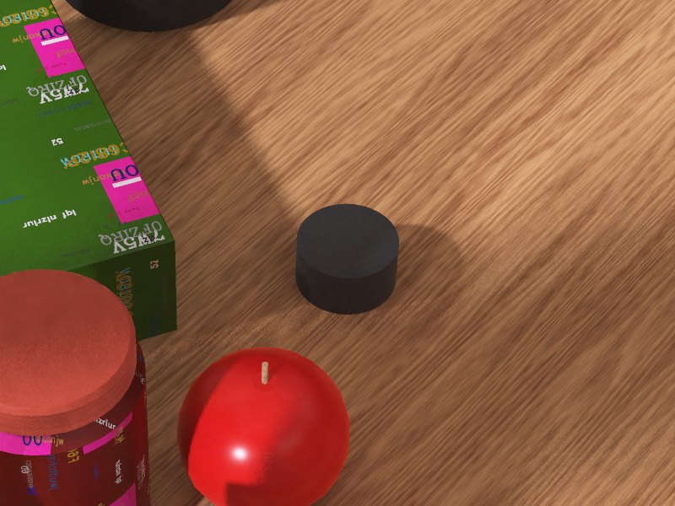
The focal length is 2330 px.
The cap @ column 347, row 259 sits 989 mm from the camera.
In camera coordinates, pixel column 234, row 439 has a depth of 881 mm.
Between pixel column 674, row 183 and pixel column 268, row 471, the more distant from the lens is pixel column 674, row 183.
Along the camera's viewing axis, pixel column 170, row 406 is 961 mm out.
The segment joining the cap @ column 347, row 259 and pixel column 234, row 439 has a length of 135 mm.
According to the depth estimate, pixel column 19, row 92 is 1004 mm from the camera.
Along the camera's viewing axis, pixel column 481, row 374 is 978 mm out.
